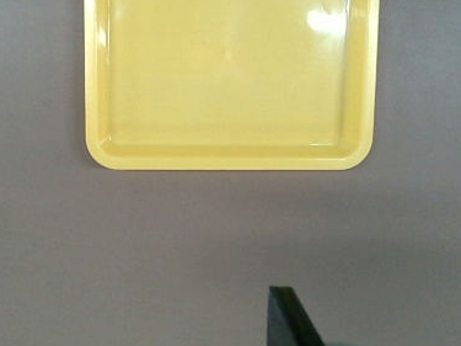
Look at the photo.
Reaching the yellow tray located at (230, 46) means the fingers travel 94 millimetres to the right, 103 millimetres up and 419 millimetres forward.
